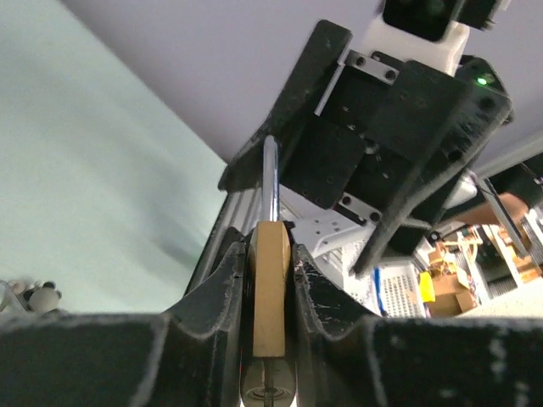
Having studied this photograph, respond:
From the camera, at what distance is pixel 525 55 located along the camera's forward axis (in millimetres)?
608

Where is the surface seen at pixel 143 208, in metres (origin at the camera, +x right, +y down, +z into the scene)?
(-0.193, 0.007, 0.552)

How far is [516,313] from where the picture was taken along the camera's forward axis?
3417mm

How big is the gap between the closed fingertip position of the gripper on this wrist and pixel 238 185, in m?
0.042

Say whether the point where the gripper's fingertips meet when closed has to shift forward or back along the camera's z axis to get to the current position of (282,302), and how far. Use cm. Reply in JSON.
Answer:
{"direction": "back", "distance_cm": 4.8}

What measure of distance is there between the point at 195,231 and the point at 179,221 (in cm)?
3.3

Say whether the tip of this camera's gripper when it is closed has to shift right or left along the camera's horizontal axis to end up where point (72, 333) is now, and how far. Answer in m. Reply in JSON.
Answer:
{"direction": "left", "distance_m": 0.019}

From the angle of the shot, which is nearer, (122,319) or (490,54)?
(122,319)

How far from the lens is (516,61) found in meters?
0.615

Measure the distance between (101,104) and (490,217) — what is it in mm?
1049

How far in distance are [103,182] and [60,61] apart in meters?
0.214

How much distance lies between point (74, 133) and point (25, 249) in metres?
0.193

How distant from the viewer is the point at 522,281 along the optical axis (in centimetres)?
364.7

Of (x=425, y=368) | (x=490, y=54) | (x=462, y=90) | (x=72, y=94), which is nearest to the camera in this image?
(x=425, y=368)

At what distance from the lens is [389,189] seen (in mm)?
222

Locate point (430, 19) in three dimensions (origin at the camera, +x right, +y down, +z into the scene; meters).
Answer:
(0.091, -0.105, 0.206)

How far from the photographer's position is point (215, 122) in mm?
777

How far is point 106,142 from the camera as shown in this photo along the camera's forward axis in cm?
55.7

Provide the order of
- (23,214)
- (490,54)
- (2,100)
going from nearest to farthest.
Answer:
(23,214) < (2,100) < (490,54)

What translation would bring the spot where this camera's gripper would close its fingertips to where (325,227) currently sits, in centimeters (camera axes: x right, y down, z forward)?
(7.9, 1.6, 38.9)

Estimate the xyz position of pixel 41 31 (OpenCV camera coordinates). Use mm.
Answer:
(-355, -265, 562)

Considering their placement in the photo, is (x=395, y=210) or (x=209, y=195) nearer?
(x=395, y=210)

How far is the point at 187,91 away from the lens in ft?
2.437

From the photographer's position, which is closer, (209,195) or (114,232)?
(114,232)

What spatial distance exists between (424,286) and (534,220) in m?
1.764

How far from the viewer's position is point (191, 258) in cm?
57.9

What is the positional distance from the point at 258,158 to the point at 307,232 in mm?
367
